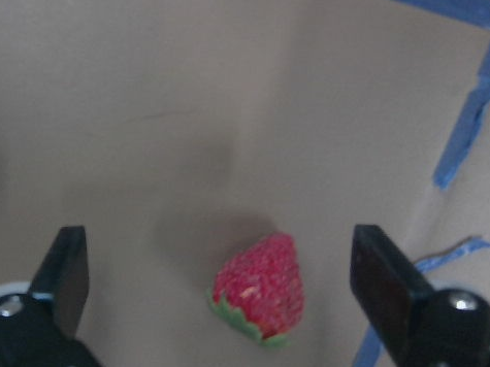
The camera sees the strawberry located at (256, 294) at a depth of 6 inches.
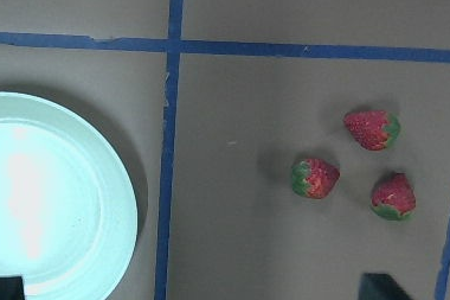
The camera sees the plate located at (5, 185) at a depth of 17 inches.
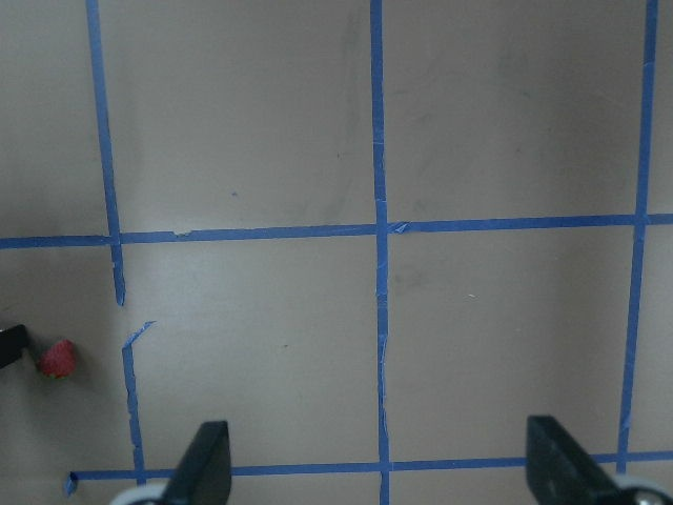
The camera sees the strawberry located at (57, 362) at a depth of 17 inches.
